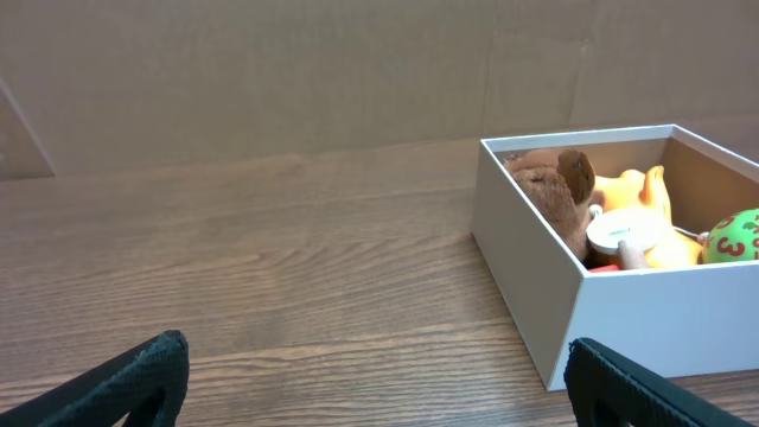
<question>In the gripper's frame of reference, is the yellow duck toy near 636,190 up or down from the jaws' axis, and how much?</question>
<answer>The up/down offset of the yellow duck toy near 636,190 from the tool axis, in gripper coordinates, is 55 millimetres down.</answer>
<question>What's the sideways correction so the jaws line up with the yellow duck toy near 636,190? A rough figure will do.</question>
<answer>The side offset from the fingertips to the yellow duck toy near 636,190 works out to 223 millimetres to the right.</answer>
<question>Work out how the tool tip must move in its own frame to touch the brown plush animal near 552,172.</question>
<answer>In the end effector's own frame, reaching the brown plush animal near 552,172 takes a move of 127 millimetres to the right, 25 millimetres down and 199 millimetres forward.</answer>
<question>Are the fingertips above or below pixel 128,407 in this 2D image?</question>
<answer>The fingertips appear above pixel 128,407 in the 2D image.</answer>
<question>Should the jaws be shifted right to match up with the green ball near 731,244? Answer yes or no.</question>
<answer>Yes.</answer>
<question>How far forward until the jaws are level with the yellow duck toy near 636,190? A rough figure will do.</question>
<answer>Along the tool axis, the yellow duck toy near 636,190 sits beyond the tool tip by 240 millimetres.</answer>
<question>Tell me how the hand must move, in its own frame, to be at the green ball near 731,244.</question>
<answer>In the gripper's own frame, the offset from the fingertips to the green ball near 731,244 is 225 millimetres to the right, 52 millimetres down and 141 millimetres forward.</answer>
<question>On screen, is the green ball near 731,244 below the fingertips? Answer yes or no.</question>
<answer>No.</answer>
